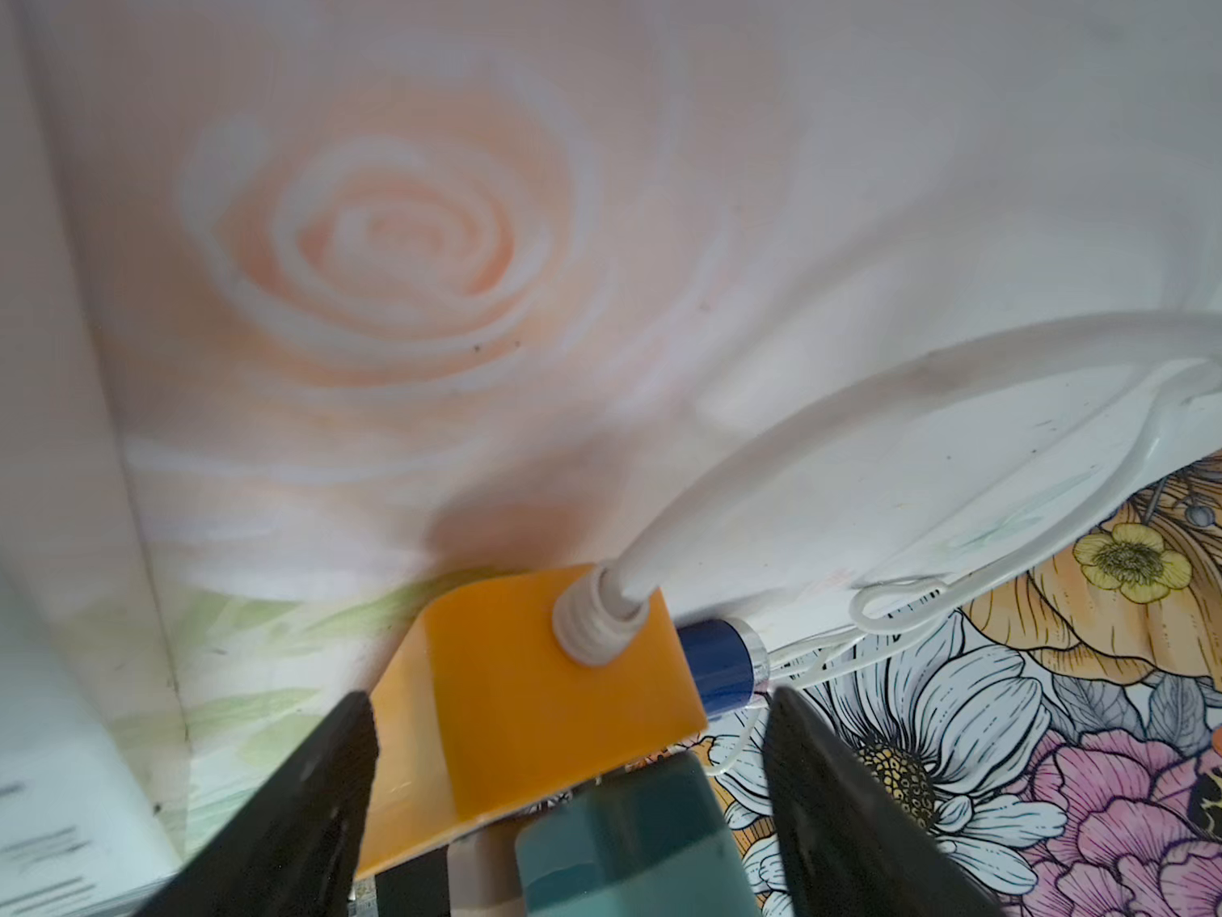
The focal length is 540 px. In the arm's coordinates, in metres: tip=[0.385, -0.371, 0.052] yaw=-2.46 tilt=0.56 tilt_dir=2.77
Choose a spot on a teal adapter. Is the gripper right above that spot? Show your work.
Teal adapter: at (624, 844)
Where the gripper would land: (563, 675)
Offset right in the picture ≈ 0.004 m
Offset up in the picture ≈ -0.017 m
Picture right, in the arm's axes = (cos(yaw), sin(yaw)) = (cos(-2.46), sin(-2.46)) = (-0.777, -0.630)
Picture up, in the arm's axes = (-sin(yaw), cos(yaw)) = (0.630, -0.777)
Move = offset right × picture right + offset up × picture up = 0.004 × (-0.777, -0.630) + (-0.017) × (0.630, -0.777) = (-0.014, 0.011) m
Target = tip + move = (0.385, -0.371) + (-0.014, 0.011) = (0.371, -0.360) m
Length of the move = √((-0.014)² + 0.011²) = 0.018 m
Lined up (within 0.02 m)? 0.018 < 0.02, so yes
